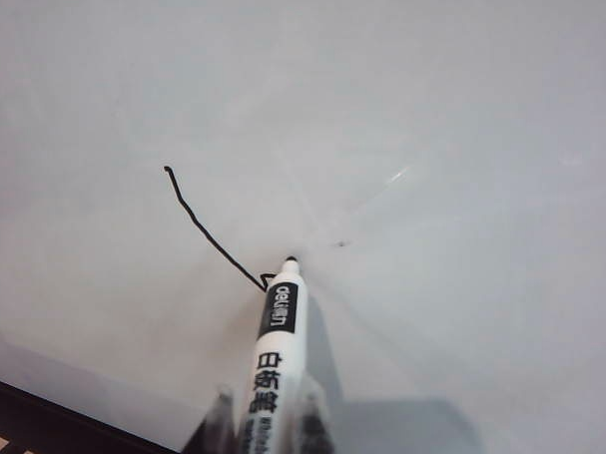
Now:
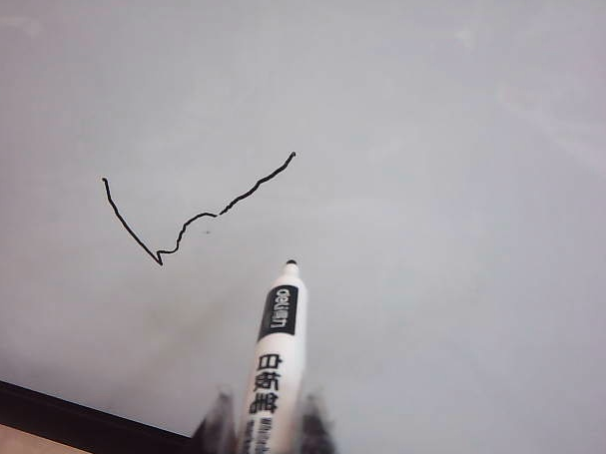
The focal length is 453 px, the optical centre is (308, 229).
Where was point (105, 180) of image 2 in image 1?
[168, 169]
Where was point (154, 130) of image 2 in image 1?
[232, 73]
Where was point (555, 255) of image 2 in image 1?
out of view
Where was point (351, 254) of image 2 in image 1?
out of view
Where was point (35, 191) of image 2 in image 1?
[81, 194]
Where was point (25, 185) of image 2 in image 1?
[67, 187]
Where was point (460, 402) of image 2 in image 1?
out of view
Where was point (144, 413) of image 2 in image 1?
out of view
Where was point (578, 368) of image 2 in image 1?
out of view
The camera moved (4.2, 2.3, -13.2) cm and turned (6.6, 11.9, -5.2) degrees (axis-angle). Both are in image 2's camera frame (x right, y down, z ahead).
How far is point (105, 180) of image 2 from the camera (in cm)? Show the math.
Same point in image 1: (168, 169)
Lens distortion: small
With the camera's turn undone = (168, 169) rotated by (-6.6, -11.9, 5.2) degrees = (63, 201)
Shift in x = 63 - 105 = -42 px
Pixels from centre = 63 - 308 = -245 px
Depth = (focal length * move right - pixels from centre * move ahead) / shift = (453 * 4.2 - (-245) * (-13.2)) / (-42) = (1902.6 - 3234) / (-42) = -1331.4 / (-42) = 31.7 cm
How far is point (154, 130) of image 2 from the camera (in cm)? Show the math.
Same point in image 1: (232, 73)
Lens distortion: small
With the camera's turn undone = (232, 73) rotated by (-6.6, -11.9, 5.2) degrees = (148, 112)
Shift in y = 112 - 130 = -18 px
Pixels from centre = 112 - 229 = -117 px
Depth = (focal length * move down - pixels from centre * move ahead) / shift = (453 * 2.3 - (-117) * (-13.2)) / (-18) = (1041.9 - 1544.4) / (-18) = -502.5 / (-18) = 27.9 cm
